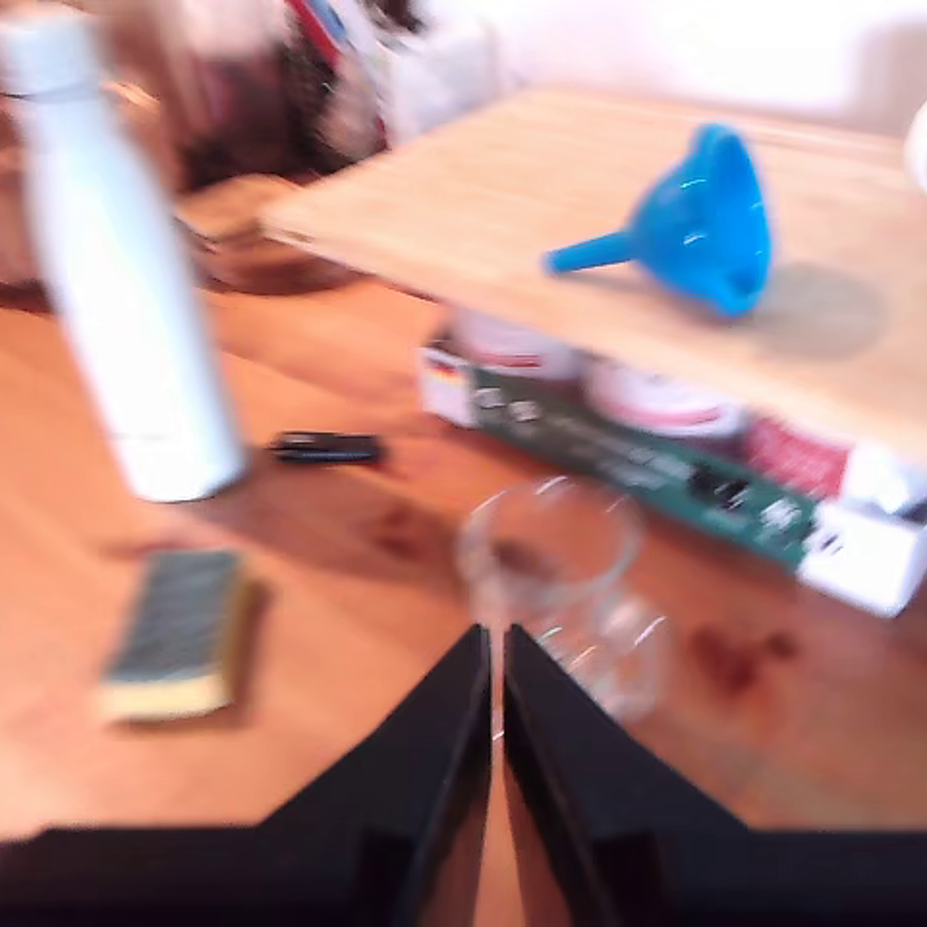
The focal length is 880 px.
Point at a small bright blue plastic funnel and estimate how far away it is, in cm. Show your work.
Location: (698, 230)
Opposite edges: (643, 201), (735, 313)
Size in pixels = sqrt((735 - 643)^2 + (313 - 201)^2) = 145 px
Physical size: about 6.4 cm
Depth = focal length * physical size / size in pixels = 880 * 6.4 / 145 = 38.8 cm
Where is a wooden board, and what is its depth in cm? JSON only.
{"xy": [914, 337], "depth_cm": 37.0}
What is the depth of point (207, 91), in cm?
95.3
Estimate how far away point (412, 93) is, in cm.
79.1
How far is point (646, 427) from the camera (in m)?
0.475
